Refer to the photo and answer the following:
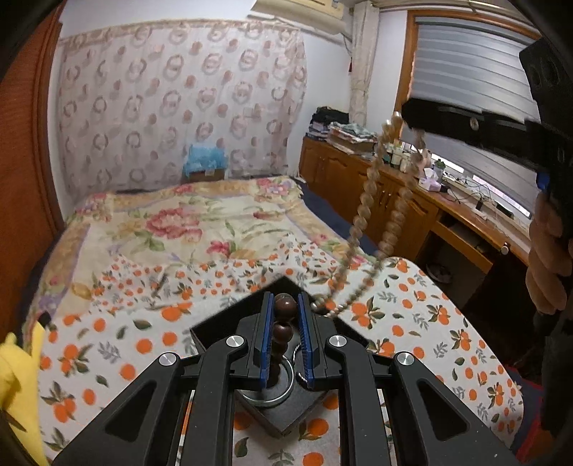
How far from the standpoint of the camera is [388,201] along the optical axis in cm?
137.1

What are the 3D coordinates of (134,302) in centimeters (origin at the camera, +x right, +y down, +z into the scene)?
(-44.0, 16.9, 51.1)

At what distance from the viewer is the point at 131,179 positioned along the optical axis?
1513 mm

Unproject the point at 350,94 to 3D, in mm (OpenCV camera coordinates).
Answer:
(626, -1453, 1722)

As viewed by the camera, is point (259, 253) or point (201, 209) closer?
point (259, 253)

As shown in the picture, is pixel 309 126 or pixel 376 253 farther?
pixel 309 126

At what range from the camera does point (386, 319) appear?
29.3 centimetres

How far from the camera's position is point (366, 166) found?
1481 mm

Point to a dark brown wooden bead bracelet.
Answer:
[283,332]

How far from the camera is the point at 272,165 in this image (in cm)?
205.4

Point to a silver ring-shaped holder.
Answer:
(265,396)

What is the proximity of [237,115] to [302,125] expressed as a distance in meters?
0.683

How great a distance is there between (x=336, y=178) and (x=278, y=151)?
2.117 feet

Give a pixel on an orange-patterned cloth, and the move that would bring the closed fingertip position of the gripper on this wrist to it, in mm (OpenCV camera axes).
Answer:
(412, 323), offset (198, 89, 160)

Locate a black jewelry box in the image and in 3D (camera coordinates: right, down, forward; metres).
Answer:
(287, 412), at (0.001, 0.168, 0.174)

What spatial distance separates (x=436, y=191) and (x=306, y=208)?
898mm

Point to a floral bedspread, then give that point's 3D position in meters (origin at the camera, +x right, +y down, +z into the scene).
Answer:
(179, 222), at (-0.479, -0.096, 0.905)

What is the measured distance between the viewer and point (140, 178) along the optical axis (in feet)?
5.103

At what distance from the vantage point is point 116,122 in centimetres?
116.8

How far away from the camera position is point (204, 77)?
133.8 cm

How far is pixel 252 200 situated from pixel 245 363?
1.158 meters

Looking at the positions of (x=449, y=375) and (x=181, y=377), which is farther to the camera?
(x=449, y=375)
